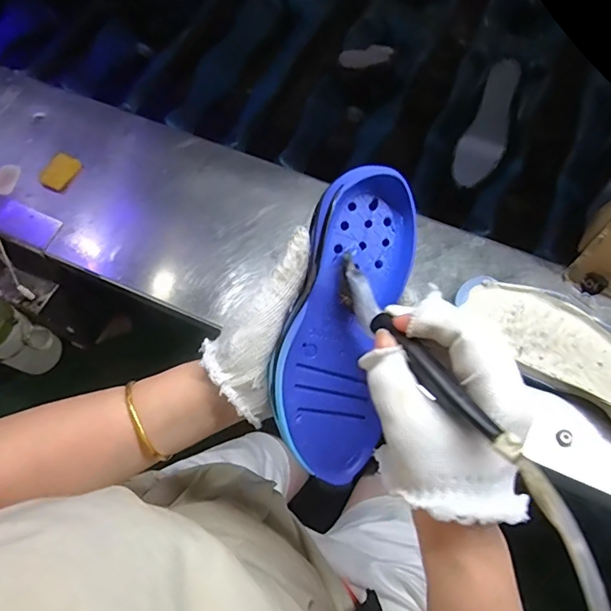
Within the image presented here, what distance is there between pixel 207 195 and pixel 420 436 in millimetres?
482

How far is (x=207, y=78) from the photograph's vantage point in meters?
0.76

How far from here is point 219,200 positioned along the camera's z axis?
628 millimetres

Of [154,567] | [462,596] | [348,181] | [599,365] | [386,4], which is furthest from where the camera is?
[386,4]

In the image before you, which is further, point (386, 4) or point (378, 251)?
point (386, 4)

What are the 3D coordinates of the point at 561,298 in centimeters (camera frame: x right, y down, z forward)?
(28.1, -0.7, 52.4)

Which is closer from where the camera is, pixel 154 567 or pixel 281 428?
pixel 154 567

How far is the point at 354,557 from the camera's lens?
0.50m

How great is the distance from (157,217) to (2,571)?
1.673 feet

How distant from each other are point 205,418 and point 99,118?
1.830ft

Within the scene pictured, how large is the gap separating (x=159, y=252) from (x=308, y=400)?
0.36 meters

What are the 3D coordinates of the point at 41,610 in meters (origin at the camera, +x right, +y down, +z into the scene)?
(-0.092, 0.106, 0.166)

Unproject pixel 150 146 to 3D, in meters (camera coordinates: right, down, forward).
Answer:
(-0.220, -0.226, 0.675)

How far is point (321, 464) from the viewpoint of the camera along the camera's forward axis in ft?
1.07

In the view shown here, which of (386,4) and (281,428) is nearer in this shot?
(281,428)

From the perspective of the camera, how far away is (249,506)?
0.43 meters

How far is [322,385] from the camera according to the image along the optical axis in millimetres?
335

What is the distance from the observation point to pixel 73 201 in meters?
0.65

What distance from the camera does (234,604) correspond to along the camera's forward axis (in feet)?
0.74

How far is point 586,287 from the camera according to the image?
0.55m

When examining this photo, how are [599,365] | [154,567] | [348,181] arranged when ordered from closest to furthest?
1. [154,567]
2. [348,181]
3. [599,365]

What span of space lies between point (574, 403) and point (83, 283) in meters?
0.71

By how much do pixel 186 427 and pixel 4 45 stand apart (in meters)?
0.84
